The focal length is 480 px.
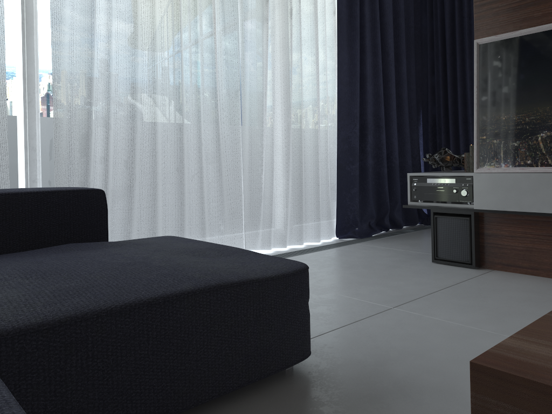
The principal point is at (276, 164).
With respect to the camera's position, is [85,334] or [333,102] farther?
[333,102]

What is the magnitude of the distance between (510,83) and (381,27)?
177 centimetres

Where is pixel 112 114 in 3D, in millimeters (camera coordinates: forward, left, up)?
(2460, 842, 258)

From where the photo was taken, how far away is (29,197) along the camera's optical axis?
1.61 meters

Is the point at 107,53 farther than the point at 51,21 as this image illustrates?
Yes

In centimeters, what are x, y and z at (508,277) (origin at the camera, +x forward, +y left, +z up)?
(231, -113, -55)

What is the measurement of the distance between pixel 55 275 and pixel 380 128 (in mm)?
3117

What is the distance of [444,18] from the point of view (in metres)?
4.20

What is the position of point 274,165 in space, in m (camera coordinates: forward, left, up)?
(3.20, 0.01, 0.00)

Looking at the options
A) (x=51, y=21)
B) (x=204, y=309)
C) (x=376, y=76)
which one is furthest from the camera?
(x=376, y=76)

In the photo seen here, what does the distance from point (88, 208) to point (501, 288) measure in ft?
5.79

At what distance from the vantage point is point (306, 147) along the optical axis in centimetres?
340

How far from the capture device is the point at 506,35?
239 centimetres

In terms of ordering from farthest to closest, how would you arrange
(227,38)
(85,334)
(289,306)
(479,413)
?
1. (227,38)
2. (289,306)
3. (85,334)
4. (479,413)

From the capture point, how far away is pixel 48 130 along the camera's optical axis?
2.43 meters

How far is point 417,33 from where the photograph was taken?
14.2ft

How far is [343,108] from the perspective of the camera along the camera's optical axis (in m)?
3.62

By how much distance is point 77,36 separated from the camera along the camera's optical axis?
233cm

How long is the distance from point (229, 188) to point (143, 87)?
2.61 ft

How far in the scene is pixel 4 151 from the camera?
214 centimetres

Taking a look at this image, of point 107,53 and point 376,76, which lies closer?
point 107,53

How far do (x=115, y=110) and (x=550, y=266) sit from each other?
7.50 feet

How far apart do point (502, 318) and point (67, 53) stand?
221 centimetres
